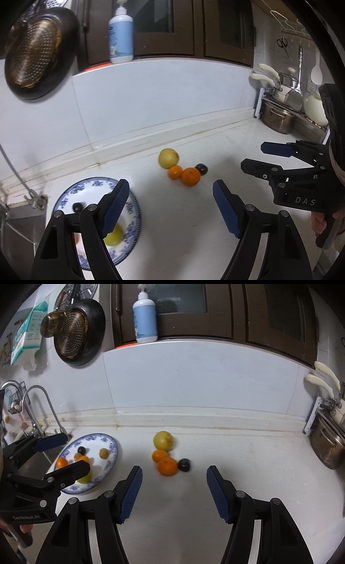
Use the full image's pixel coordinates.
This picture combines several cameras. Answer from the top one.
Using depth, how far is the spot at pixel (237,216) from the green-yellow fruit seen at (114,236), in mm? 184
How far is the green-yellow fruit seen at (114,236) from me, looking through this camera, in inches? 6.1
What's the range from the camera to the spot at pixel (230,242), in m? 0.166
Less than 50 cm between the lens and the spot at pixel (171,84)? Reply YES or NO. YES
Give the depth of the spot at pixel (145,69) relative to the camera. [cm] 27.5
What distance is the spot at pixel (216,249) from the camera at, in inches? 6.3
